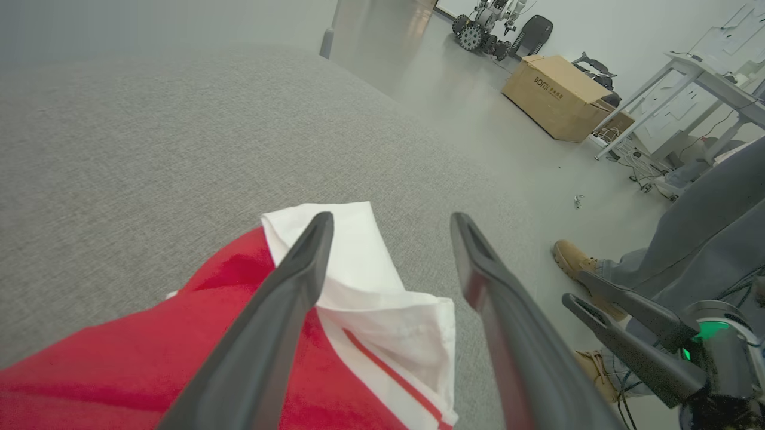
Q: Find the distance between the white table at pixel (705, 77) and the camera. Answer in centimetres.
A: Roughly 182.6 centimetres from the viewpoint.
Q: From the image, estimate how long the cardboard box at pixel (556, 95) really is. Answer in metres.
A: Roughly 0.718 metres.
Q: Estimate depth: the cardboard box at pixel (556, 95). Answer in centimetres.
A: Depth: 193.5 centimetres.
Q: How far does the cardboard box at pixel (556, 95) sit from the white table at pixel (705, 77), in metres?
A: Roughly 1.015 metres in a straight line.
